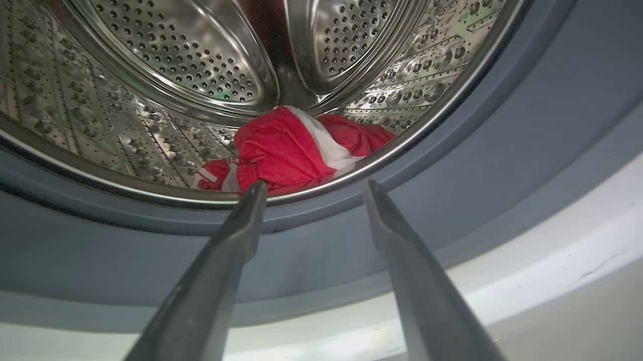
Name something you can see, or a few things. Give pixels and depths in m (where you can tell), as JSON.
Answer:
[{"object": "red clothes", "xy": [296, 151], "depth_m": 0.251}, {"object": "steel drum", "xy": [176, 60]}]

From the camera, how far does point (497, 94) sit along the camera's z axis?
146mm

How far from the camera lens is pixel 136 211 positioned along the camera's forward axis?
0.160 meters

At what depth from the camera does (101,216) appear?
147mm

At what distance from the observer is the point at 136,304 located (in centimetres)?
12.9

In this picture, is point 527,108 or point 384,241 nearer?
point 384,241

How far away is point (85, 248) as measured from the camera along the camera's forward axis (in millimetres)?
129

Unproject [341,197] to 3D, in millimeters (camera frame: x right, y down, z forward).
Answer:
(18, 20, 199)

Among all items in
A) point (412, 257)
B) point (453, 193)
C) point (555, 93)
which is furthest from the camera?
point (453, 193)

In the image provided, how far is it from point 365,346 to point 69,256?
21.2 centimetres

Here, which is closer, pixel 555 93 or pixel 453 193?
pixel 555 93

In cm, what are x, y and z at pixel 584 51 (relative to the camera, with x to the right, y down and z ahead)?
(11.9, -5.5, 10.2)

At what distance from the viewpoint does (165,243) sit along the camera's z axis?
0.522 ft

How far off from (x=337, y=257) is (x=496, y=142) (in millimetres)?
118

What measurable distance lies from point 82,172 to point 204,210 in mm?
78

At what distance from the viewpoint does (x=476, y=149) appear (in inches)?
5.91

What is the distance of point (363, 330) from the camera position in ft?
0.665

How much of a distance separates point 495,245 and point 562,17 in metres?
0.118
